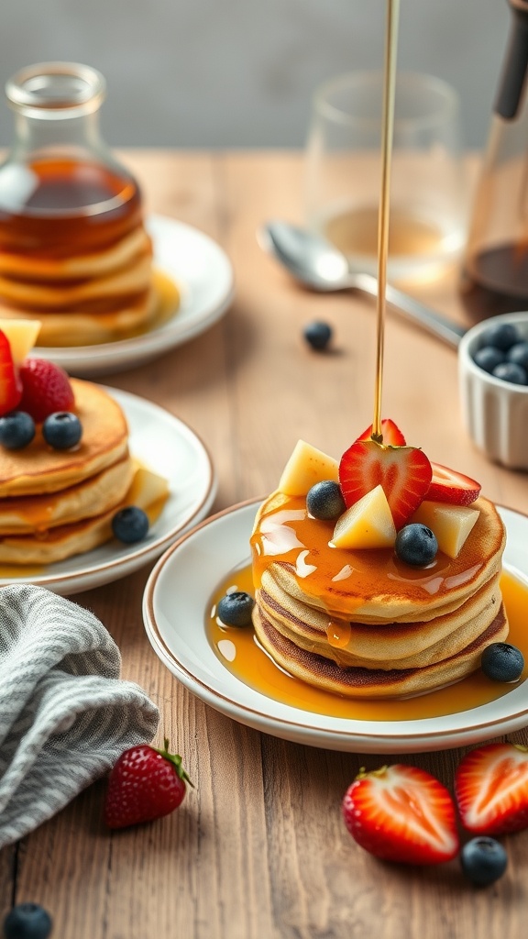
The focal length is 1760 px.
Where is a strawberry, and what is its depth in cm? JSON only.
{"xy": [401, 815], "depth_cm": 61.3}
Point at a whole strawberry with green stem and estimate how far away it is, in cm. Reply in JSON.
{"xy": [144, 786], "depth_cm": 62.7}
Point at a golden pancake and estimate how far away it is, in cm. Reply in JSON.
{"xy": [369, 568], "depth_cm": 66.3}
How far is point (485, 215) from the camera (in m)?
0.909
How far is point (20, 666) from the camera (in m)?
0.644
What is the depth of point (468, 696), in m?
0.665
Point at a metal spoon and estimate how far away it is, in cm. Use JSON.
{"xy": [341, 276], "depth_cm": 99.2}
